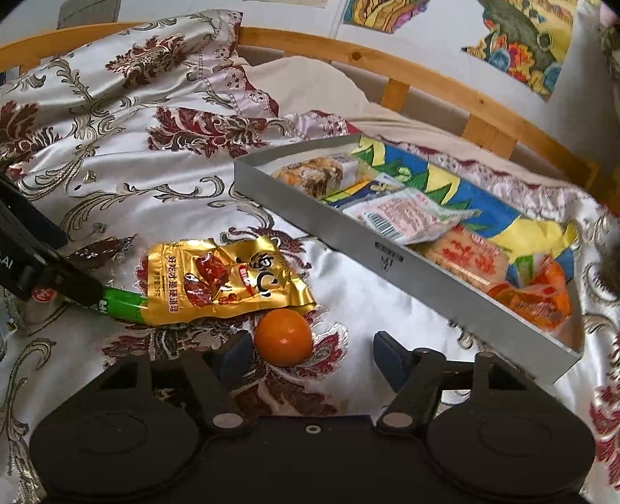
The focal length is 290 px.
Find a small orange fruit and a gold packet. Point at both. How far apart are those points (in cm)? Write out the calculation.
Small orange fruit: at (283, 335), depth ≈ 15.8 cm
Gold packet: at (194, 278), depth ≈ 17.2 cm
Offset in the image plane ≈ 6.5 cm
Depth offset = 17.2 - 15.8 = 1.4 cm
Distance = √(offset in the image plane² + depth offset²) = √(6.5² + 1.4²) = 6.6 cm
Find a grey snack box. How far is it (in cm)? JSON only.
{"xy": [541, 354], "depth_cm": 14.9}
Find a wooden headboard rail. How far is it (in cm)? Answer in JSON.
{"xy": [494, 126], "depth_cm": 46.9}
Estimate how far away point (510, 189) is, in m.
0.391
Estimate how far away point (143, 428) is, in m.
0.047
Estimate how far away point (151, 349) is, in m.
0.146
